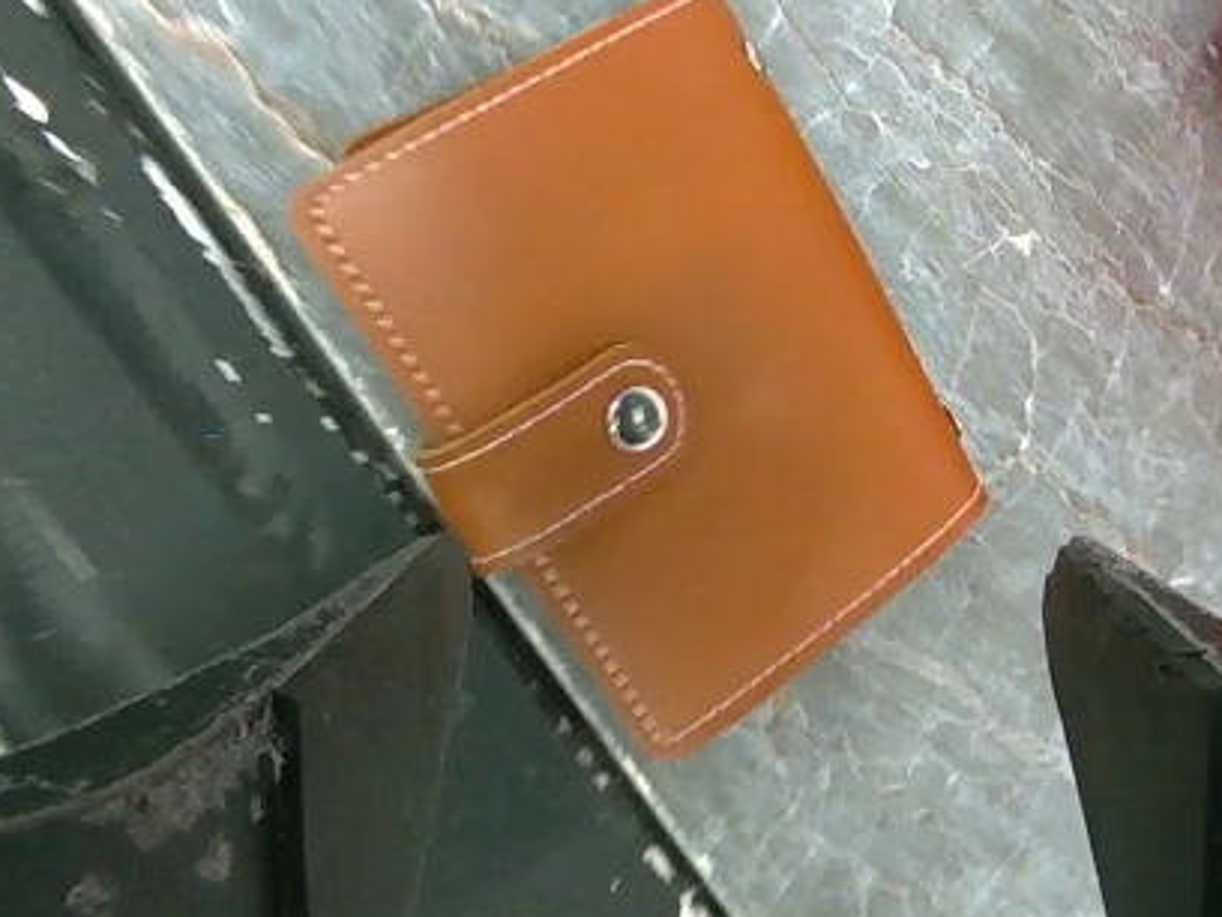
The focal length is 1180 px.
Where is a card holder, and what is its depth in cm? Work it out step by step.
Position in the image: (606, 274)
Edges: (496, 82), (802, 669)
Span in the image = √((802 - 496)² + (669 - 82)²) = 662 px
True span ≈ 10.4 cm
Depth = focal length · true span / span in the image = 1180 · 10.4 / 662 = 18.5 cm
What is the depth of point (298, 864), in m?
0.10
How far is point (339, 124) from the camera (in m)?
0.17
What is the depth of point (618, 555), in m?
0.18
